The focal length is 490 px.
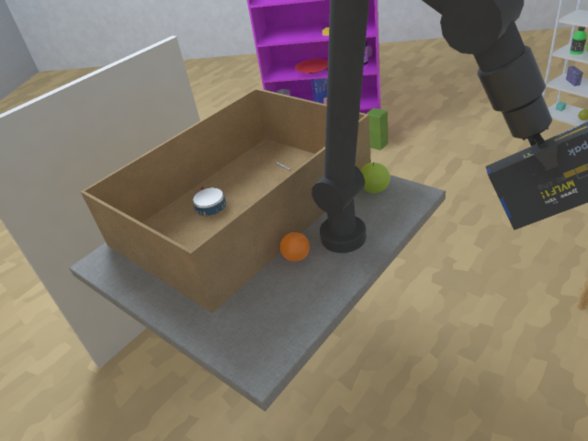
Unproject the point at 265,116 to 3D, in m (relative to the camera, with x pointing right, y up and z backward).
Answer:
(-0.085, 0.318, -1.501)

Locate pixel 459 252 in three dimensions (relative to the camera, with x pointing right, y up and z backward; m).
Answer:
(0.665, -0.127, -1.973)

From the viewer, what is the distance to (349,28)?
78.7 centimetres

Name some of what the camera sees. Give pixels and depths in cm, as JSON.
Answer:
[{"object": "can", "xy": [209, 201], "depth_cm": 127.3}]

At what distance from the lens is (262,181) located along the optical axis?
4.515 feet

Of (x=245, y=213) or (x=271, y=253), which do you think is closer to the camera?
(x=245, y=213)

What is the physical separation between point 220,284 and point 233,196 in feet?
1.25

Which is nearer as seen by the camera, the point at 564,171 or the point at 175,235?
the point at 564,171

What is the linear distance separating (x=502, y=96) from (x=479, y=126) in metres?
2.17

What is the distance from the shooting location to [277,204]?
1.07 m

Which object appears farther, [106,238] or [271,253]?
[106,238]

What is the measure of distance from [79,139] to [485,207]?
1.65m

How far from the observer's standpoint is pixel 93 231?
1.57 metres

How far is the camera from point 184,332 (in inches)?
39.11

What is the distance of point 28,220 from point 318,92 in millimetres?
1719

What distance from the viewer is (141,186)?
1.26 metres

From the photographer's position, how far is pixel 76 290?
159.3 cm

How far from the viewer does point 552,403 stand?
1.44 metres
